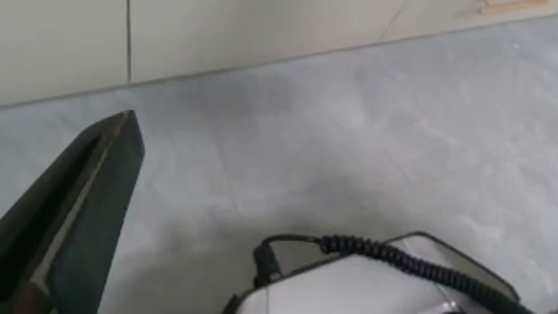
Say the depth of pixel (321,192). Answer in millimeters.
877 millimeters.
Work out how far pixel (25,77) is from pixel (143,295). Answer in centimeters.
33.3 centimeters.
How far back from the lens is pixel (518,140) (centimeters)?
101.6 centimeters.
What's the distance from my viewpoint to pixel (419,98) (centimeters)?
95.5 centimeters.
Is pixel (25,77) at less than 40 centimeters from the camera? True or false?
False.
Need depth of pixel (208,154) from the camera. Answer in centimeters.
82.3 centimeters.
